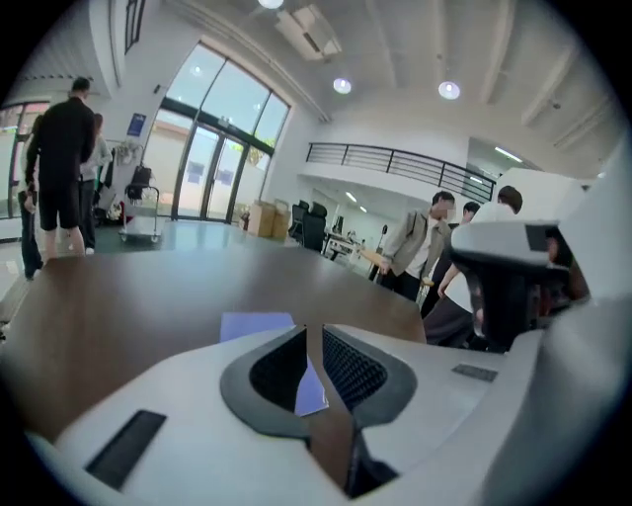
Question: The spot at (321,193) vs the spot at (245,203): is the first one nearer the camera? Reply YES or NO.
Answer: NO

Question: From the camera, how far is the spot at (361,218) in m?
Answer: ~7.36 metres

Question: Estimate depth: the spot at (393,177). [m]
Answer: ~3.64 metres

